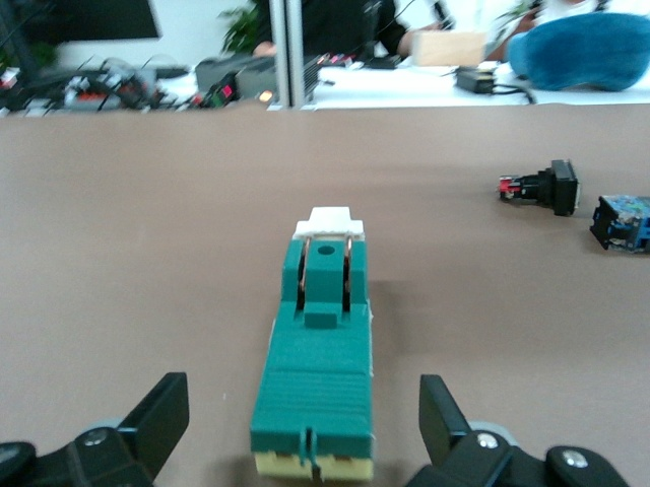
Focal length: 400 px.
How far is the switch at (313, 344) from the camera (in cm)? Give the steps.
Actual size ≈ 4.4 cm
Edges: (268, 344), (372, 344)
Size in pixels = 372 − 268 = 104 px
Distance = focal length × actual size / size in pixels = 400 × 4.4 / 104 = 16.9 cm
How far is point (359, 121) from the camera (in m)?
0.60
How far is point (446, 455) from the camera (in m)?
0.11
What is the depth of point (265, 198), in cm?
36.9
